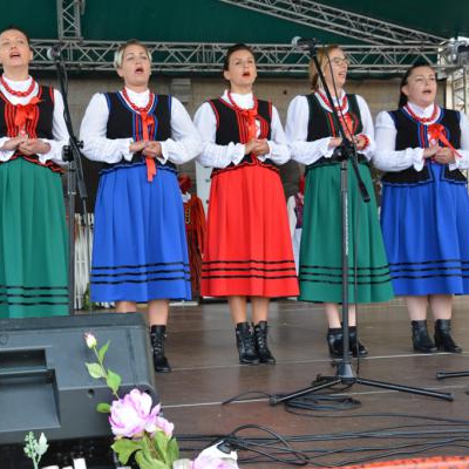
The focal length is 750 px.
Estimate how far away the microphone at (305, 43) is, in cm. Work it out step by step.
Opposite edges: (291, 40), (316, 45)
Physical span parallel to the image plane ≈ 8.9 cm
Span in the image = √((316 − 291)² + (45 − 40)²) = 25 px
Distance from the camera = focal length × physical span / span in the image = 750 × 8.9 / 25 = 267.0 cm
